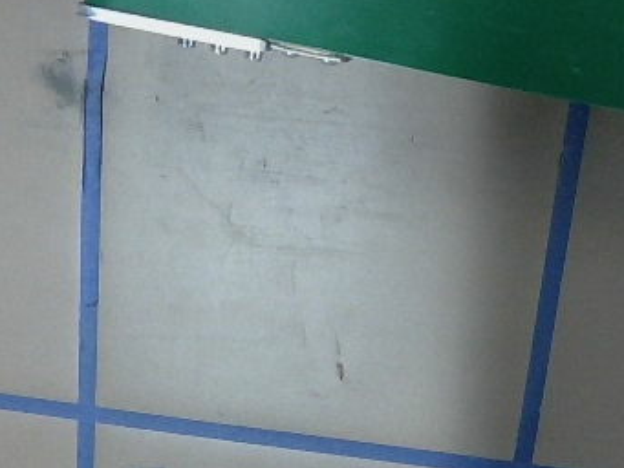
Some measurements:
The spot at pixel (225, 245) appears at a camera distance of 449 millimetres.
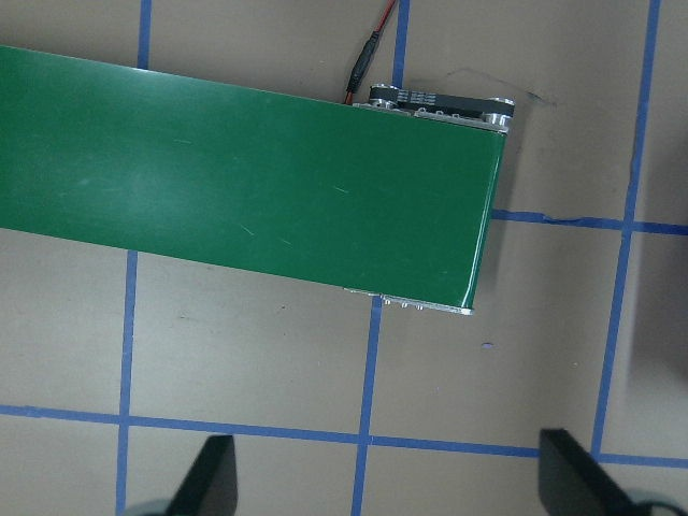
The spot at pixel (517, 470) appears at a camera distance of 517 millimetres.
